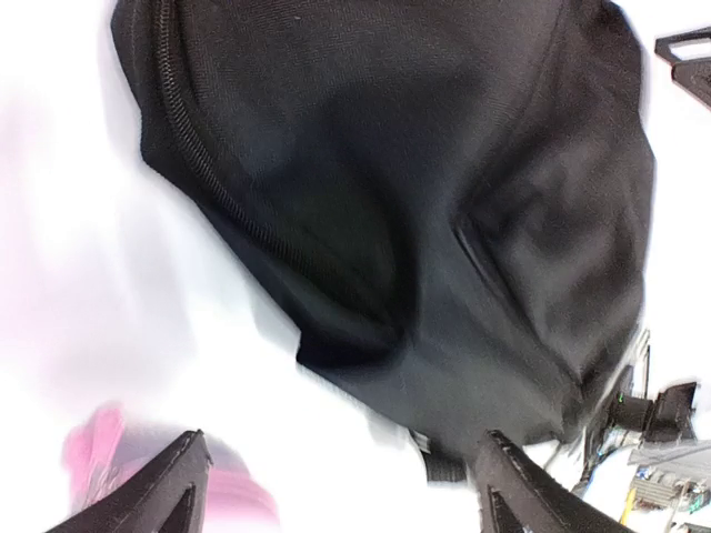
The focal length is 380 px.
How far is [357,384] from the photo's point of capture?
15.1 cm

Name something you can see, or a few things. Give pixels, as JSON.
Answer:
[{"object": "zip", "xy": [189, 156]}]

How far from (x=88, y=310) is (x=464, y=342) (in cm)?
16.6

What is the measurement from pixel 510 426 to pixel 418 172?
16.2 centimetres

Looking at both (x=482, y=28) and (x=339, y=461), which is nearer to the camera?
(x=482, y=28)

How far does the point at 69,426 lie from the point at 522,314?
21.4cm

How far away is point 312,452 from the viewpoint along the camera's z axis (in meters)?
0.20

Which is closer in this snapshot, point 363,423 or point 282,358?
point 282,358

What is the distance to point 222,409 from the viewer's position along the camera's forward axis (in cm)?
17.5

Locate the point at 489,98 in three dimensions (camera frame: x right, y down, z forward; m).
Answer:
(0.057, -0.064, 0.133)

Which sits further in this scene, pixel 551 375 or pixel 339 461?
pixel 339 461

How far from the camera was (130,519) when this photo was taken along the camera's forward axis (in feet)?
0.17

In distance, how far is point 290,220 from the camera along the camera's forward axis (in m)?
0.15

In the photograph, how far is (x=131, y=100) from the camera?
0.498 feet

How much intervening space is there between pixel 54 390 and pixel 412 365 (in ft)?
0.54

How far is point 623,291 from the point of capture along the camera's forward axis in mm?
184

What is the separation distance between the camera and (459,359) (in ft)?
0.51

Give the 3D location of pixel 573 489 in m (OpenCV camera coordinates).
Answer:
(0.324, 0.327, 0.402)
